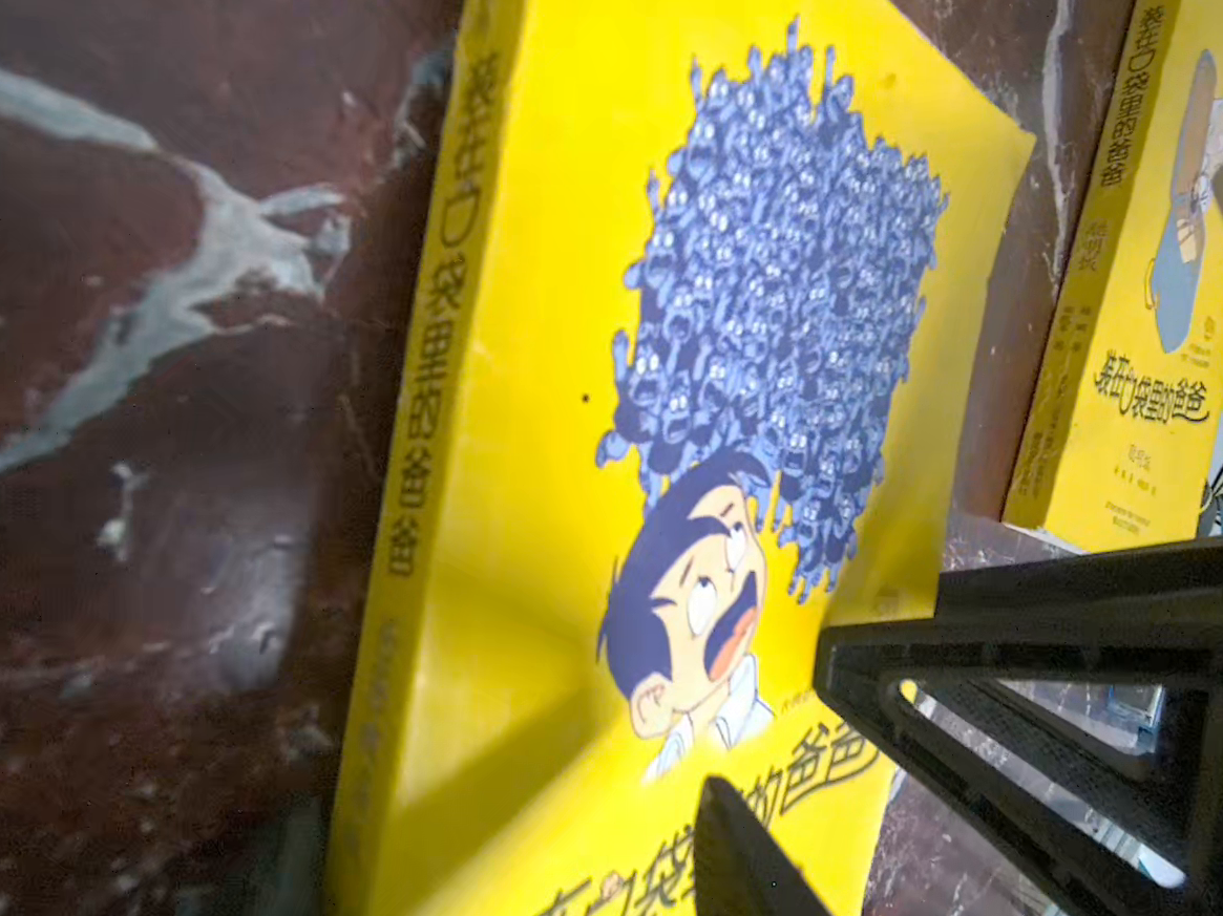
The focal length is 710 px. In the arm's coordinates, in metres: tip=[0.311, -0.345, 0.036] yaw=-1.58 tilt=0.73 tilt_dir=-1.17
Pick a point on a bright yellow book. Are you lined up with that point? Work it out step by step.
Bright yellow book: pixel (724, 182)
Spot straight below the gripper: (497, 796)
Offset right in the picture ~ 0.043 m
Offset up in the picture ~ 0.079 m
Picture right, in the arm's axes = (cos(yaw), sin(yaw)) = (cos(-1.58), sin(-1.58)) = (-0.009, -1.000)
Picture up, in the arm's axes = (-sin(yaw), cos(yaw)) = (1.000, -0.009)
Move = offset right * picture right + offset up * picture up = 0.043 * (-0.009, -1.000) + 0.079 * (1.000, -0.009) = (0.079, -0.044) m
Target = tip + move = (0.311, -0.345) + (0.079, -0.044) = (0.390, -0.389) m
Distance to move = sqrt(0.079**2 + (-0.044)**2) = 0.090 m
Lined up (within 0.02 m)? 0.090 >= 0.02, so no
